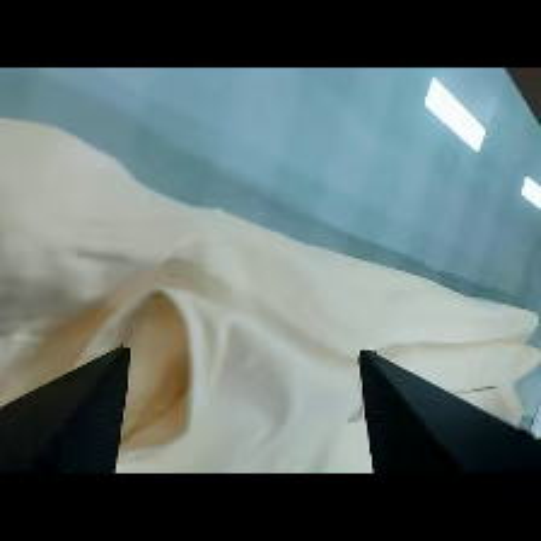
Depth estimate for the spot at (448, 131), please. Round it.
Roughly 38 centimeters.
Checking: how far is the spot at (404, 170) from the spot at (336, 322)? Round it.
Roughly 10 centimeters.
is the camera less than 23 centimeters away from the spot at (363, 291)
Nope.
